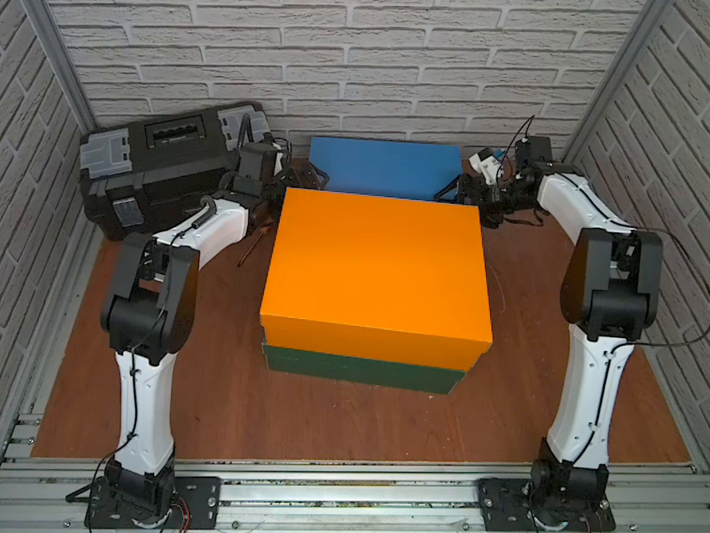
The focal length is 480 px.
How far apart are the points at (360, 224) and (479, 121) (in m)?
0.54
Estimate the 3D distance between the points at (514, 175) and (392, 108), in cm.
41.0
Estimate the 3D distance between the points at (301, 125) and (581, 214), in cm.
69.0
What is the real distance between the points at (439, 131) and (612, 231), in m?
0.63
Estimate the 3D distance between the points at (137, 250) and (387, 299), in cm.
36.2
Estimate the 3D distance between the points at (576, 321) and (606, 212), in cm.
15.9
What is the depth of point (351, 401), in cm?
86.2
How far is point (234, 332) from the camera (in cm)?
94.4
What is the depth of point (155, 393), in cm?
59.4
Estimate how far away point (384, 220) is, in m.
0.82
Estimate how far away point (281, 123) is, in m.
1.19
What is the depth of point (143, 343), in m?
0.56
